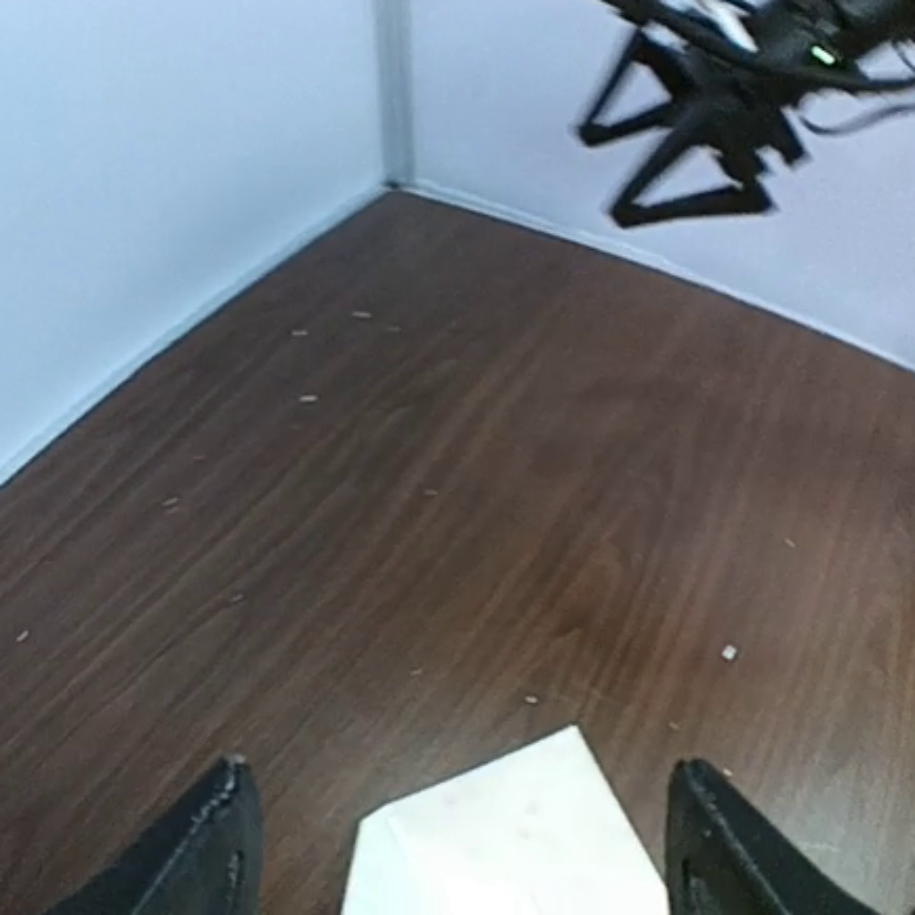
Find the left/right offset of the paper located at (529, 836) relative to the tips of the gripper. Answer: Right by 3.5 centimeters
Along the gripper's forward direction, how far do the fingertips have left to the paper located at (529, 836)? Answer: Around 14.5 centimeters
